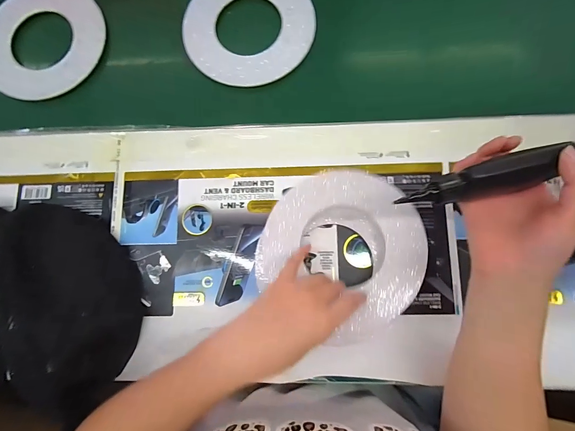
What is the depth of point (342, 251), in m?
0.376
